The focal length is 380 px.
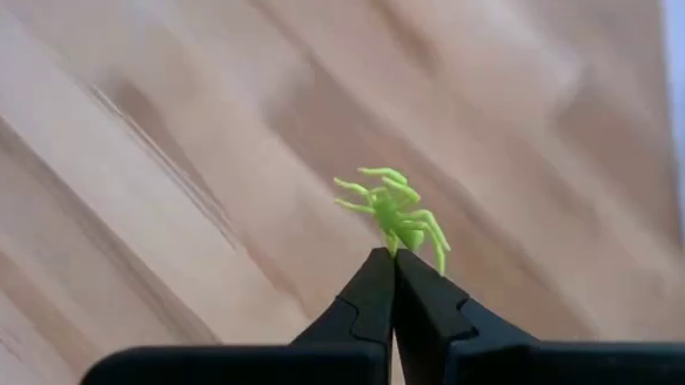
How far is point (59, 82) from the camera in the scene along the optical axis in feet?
0.638

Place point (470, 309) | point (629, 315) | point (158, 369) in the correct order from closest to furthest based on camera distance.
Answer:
point (158, 369)
point (470, 309)
point (629, 315)

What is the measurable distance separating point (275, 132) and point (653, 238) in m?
0.196

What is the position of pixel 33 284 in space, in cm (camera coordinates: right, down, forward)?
(-15.0, 4.5, 19.0)

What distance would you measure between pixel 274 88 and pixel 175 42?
0.055 meters

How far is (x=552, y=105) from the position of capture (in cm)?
18.5

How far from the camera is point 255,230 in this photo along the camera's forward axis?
0.187m

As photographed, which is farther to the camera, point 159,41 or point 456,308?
point 159,41

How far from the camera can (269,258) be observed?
187 mm

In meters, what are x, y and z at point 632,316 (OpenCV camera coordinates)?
(0.144, 0.062, 0.179)

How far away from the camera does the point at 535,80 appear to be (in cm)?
18.6

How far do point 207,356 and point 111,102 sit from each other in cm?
19.8

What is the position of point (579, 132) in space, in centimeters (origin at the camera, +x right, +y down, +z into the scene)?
(11.9, -3.0, 18.4)

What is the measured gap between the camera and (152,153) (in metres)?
0.191

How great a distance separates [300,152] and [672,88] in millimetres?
189

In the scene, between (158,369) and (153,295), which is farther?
(153,295)

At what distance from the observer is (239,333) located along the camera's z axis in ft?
0.608

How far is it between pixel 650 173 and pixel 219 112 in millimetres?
218

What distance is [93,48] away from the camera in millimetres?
195

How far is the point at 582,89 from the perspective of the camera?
0.608ft

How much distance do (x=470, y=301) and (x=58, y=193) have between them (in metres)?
0.204

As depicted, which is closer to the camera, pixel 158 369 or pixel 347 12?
pixel 158 369

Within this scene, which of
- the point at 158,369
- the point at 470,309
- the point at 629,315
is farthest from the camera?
the point at 629,315
